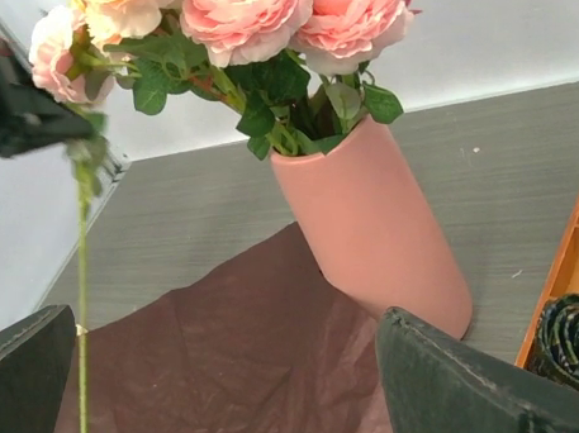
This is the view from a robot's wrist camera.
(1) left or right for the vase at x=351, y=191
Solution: right
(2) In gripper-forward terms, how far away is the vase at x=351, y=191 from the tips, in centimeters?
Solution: 21 centimeters
